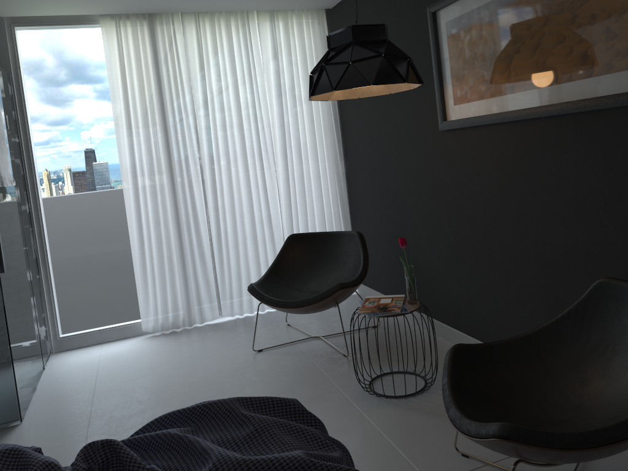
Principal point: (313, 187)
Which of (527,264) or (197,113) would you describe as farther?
(197,113)

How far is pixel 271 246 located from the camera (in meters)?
4.55

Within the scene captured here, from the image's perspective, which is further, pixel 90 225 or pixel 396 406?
pixel 90 225

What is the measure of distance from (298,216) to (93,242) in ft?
5.45

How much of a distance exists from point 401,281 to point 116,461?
290 cm

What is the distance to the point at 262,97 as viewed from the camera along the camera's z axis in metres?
4.50

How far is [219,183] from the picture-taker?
4.42m

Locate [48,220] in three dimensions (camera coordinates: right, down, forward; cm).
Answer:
(-202, 25, 412)

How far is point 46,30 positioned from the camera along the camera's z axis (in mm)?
4083

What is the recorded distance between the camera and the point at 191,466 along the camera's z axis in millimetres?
1276

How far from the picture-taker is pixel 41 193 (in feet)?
13.5

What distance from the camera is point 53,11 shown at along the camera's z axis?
12.5 ft

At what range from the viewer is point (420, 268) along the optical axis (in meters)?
3.70

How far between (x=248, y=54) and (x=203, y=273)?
1810mm

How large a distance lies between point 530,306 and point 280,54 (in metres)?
2.86

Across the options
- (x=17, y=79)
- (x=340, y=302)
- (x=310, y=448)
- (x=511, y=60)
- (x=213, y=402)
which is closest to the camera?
(x=310, y=448)

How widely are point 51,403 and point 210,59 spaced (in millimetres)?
2696

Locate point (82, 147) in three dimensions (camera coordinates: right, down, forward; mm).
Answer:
(-1789, -306, 4185)

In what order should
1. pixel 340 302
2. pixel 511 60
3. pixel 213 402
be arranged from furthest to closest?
pixel 340 302 → pixel 511 60 → pixel 213 402

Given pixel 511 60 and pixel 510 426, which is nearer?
pixel 510 426

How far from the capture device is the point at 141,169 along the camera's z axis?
4200 mm

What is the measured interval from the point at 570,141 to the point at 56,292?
371 cm

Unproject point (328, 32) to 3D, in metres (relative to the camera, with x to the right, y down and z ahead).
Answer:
(0.13, -1.34, 4.72)
